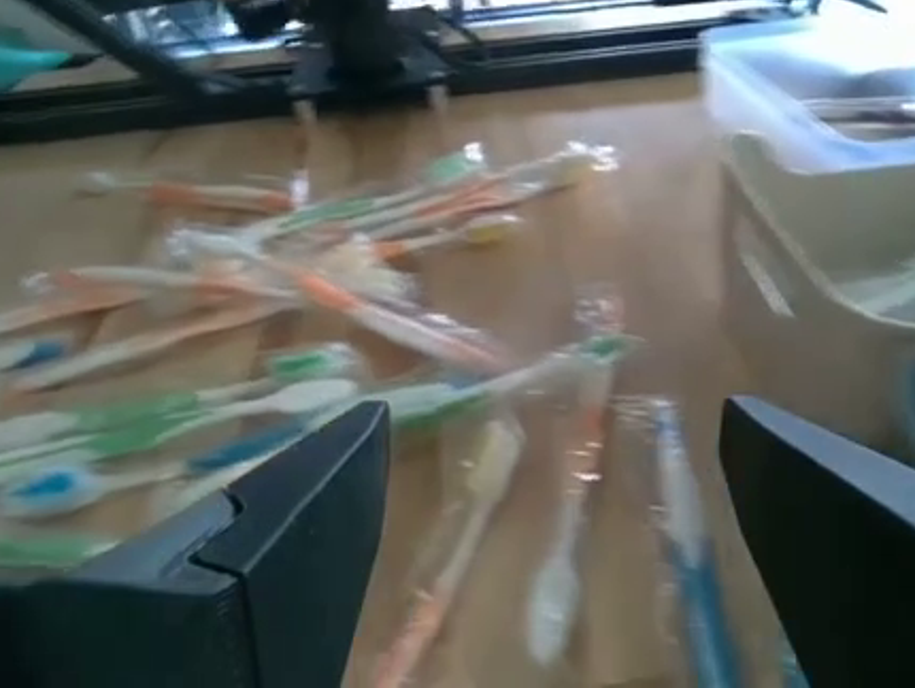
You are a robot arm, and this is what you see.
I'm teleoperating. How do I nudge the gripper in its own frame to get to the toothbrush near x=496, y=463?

left 13 mm, down 90 mm, forward 124 mm

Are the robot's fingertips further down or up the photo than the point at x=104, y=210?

down

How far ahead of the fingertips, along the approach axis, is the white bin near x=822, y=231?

about 226 mm

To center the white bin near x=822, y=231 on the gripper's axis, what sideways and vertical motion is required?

right 142 mm, down 28 mm

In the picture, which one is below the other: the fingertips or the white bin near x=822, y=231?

the fingertips

